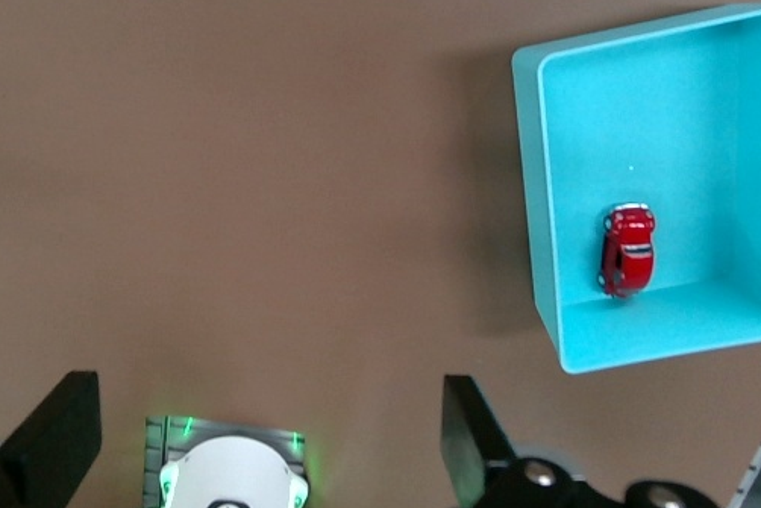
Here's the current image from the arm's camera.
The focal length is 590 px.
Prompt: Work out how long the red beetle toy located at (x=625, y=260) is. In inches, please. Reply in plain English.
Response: The longest side of the red beetle toy located at (x=625, y=260) is approximately 4.1 inches.

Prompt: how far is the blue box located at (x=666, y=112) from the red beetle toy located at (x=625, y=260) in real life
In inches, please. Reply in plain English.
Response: Taking depth into account, the red beetle toy located at (x=625, y=260) and the blue box located at (x=666, y=112) are 6.2 inches apart.

